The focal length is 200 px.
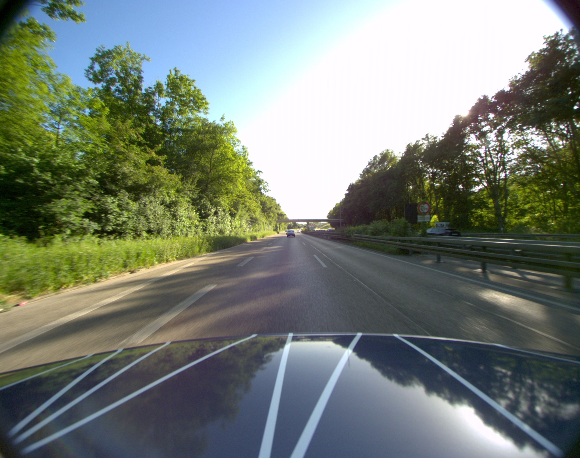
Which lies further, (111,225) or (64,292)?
(111,225)

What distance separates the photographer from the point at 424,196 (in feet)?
126

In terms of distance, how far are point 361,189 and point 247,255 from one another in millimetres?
44212

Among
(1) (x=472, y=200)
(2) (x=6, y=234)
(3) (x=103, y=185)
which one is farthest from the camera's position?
(1) (x=472, y=200)

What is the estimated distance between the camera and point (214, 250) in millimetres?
15181

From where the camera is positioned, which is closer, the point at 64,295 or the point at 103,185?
the point at 64,295

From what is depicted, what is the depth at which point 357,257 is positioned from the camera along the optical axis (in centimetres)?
1179

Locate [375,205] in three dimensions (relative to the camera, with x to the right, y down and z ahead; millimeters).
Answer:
(18588, -5701, 44689)

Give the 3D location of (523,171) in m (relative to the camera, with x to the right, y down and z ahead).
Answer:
(28.87, -7.39, 25.25)

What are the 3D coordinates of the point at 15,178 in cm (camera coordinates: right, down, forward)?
(-1257, -241, 929)

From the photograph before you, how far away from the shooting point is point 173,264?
10498mm

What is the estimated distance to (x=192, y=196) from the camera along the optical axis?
742 inches

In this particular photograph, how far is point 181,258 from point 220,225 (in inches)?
530

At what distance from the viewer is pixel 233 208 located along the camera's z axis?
29.5 m

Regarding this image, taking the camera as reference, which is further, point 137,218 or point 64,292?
point 137,218

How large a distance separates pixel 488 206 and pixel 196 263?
43478mm

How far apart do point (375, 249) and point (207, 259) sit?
1052 centimetres

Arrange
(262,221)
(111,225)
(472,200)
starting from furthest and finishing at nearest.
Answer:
(262,221)
(472,200)
(111,225)

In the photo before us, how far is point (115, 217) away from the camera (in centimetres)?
1097

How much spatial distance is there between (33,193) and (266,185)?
37.7 m

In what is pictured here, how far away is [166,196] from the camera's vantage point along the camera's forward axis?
1543cm

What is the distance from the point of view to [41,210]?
8531mm

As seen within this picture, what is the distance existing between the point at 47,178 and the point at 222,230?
1658 centimetres
